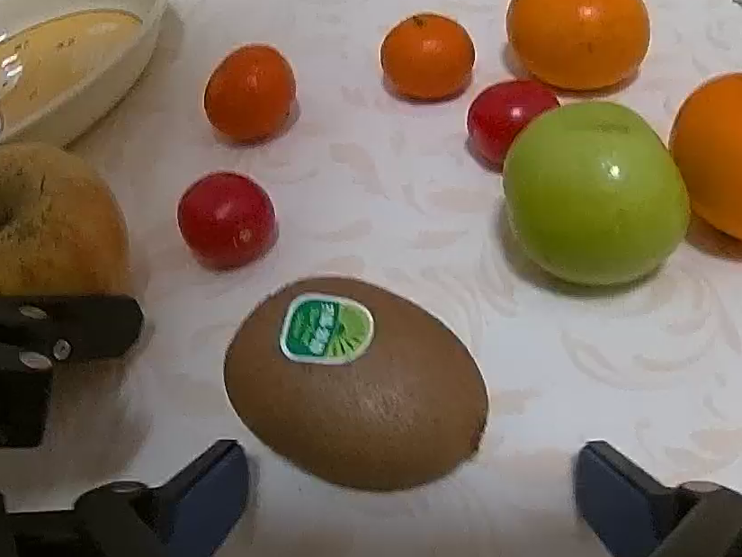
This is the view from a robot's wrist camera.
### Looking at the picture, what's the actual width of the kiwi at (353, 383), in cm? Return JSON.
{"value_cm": 6}

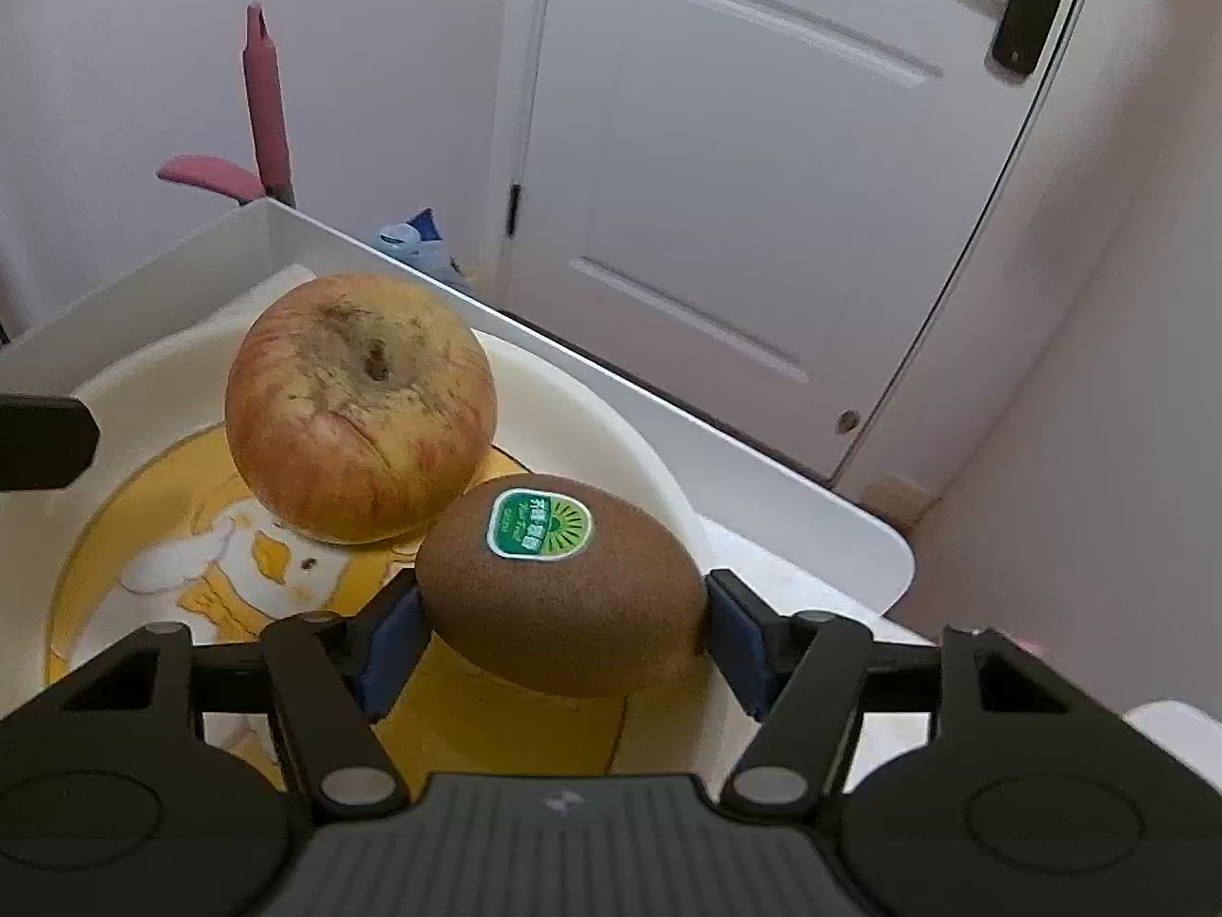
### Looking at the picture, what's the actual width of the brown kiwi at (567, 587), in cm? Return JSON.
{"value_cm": 6}

